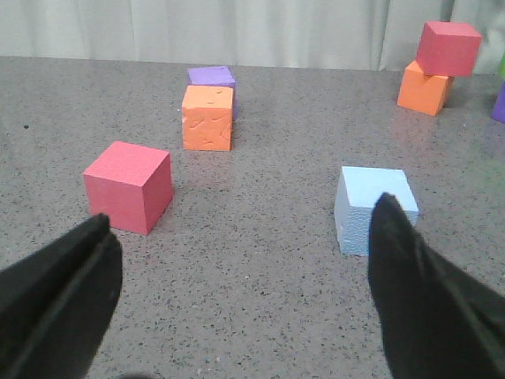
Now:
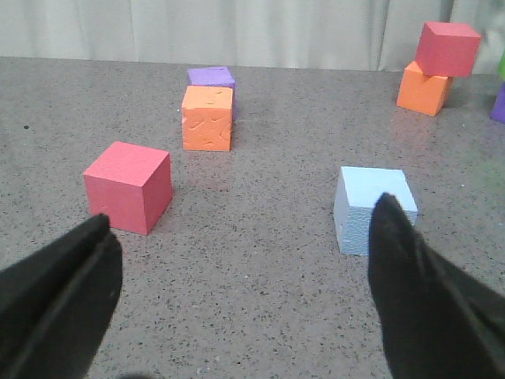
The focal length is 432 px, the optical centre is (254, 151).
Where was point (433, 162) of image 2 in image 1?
[434, 162]
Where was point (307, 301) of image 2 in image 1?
[308, 302]
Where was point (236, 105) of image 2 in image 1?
[236, 105]
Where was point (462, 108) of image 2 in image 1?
[462, 108]
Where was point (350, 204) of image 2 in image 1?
[351, 204]
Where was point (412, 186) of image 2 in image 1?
[413, 186]
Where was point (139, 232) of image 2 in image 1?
[139, 232]
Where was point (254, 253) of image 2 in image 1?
[255, 254]
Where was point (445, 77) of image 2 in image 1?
[446, 76]
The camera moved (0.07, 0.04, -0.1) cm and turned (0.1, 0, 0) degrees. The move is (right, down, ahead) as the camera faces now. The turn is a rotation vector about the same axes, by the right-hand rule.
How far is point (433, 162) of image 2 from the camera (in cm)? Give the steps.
Match in image 1: (434, 162)
Lens distortion: small
Without the rotation = (434, 162) rotated by (-0.1, 0, 0) degrees = (434, 163)
Parallax in x = 434 - 433 = 1 px, too small to triangulate
Estimated depth ≈ 54.7 cm
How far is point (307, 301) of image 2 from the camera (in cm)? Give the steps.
Match in image 1: (308, 302)
Lens distortion: small
Without the rotation = (308, 302) rotated by (-0.1, 0, 0) degrees = (308, 303)
Parallax in y = 303 - 301 = 2 px, too small to triangulate
Estimated depth ≈ 36.5 cm
